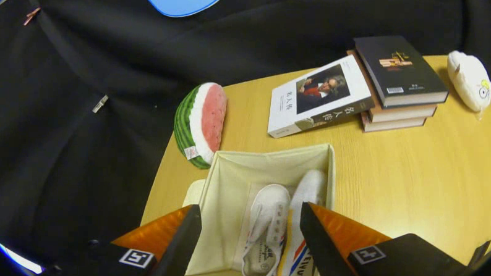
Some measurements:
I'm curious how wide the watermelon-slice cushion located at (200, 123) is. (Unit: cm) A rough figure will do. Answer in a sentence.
Side to side, the width of the watermelon-slice cushion located at (200, 123) is about 15 cm.

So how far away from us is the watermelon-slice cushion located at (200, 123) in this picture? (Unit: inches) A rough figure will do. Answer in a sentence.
The watermelon-slice cushion located at (200, 123) has a depth from the camera of 21 in.

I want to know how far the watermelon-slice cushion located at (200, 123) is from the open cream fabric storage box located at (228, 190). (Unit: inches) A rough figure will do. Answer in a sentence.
From the watermelon-slice cushion located at (200, 123) to the open cream fabric storage box located at (228, 190) it is 9 in.

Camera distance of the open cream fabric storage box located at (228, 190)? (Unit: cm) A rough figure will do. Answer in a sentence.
The open cream fabric storage box located at (228, 190) appears at a camera distance of 39 cm.

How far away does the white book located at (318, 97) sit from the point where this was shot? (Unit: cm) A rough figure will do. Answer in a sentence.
In camera coordinates, the white book located at (318, 97) has a depth of 45 cm.

